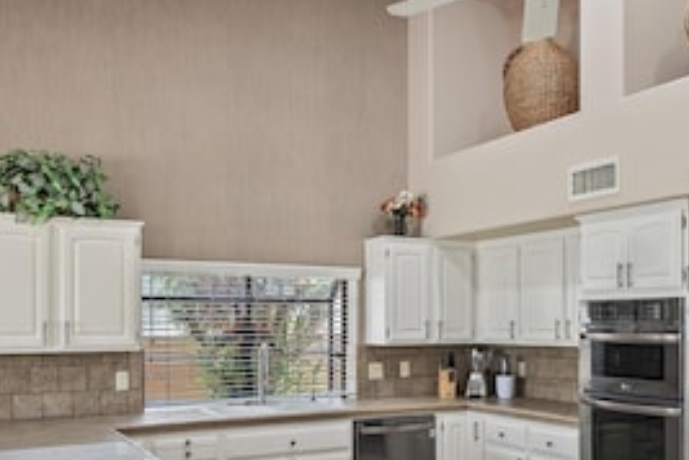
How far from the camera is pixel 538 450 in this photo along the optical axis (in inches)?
190

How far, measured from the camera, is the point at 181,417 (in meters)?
5.06

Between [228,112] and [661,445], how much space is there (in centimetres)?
348

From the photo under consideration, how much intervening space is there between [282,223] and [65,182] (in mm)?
1385

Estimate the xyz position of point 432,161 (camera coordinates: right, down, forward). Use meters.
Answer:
(0.61, -0.45, 5.90)

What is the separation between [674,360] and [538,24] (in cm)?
177

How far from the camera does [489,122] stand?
6.06 m

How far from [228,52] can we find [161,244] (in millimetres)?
1318

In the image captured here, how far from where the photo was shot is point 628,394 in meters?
4.05

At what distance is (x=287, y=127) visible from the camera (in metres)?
5.96

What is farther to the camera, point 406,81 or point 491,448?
point 406,81

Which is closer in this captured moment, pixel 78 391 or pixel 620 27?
pixel 620 27

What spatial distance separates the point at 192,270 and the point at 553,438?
8.15ft

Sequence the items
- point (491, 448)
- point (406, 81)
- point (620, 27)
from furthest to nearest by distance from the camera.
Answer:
point (406, 81) > point (491, 448) > point (620, 27)

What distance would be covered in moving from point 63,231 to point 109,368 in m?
0.89

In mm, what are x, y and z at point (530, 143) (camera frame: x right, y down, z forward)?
(1083, -494, 4936)

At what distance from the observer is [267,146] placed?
5.91 metres

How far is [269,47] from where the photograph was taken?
5.96 m

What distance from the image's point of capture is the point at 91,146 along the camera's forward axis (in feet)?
18.1

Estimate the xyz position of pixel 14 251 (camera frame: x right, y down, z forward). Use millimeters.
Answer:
(-1712, 142, 4876)

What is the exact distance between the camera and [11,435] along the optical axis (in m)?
4.43

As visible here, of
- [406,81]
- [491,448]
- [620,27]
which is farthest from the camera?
[406,81]
